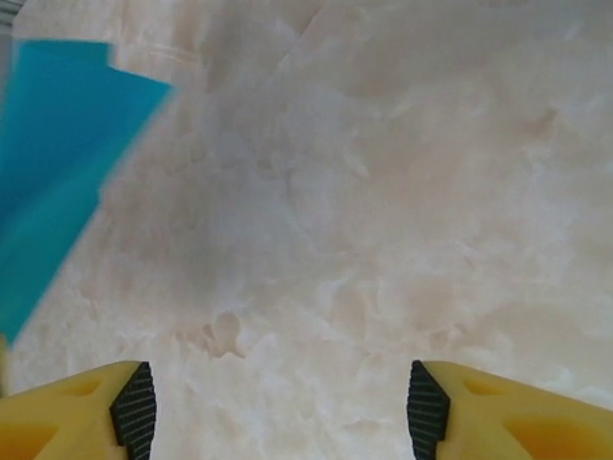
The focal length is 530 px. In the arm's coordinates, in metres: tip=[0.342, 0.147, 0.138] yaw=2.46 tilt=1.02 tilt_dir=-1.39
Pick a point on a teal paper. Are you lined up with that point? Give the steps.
Teal paper: pixel (72, 112)
Going straight down, the gripper lands at: (581, 325)
Gap right in the image ≈ -0.151 m
Gap up in the image ≈ 0.084 m
Image right, in the arm's axes = (cos(yaw), sin(yaw)) = (cos(2.46), sin(2.46)) = (-0.777, 0.630)
Image up, in the arm's axes = (-sin(yaw), cos(yaw)) = (-0.630, -0.777)
Move = gap right × image right + gap up × image up = -0.151 × (-0.777, 0.630) + 0.084 × (-0.630, -0.777) = (0.064, -0.160) m
Goal = tip + move = (0.342, 0.147) + (0.064, -0.160) = (0.406, -0.013) m
Distance to move = √(0.064² + (-0.160)²) = 0.172 m
Lined up (within 0.02 m)? 0.172 ≥ 0.02, so no
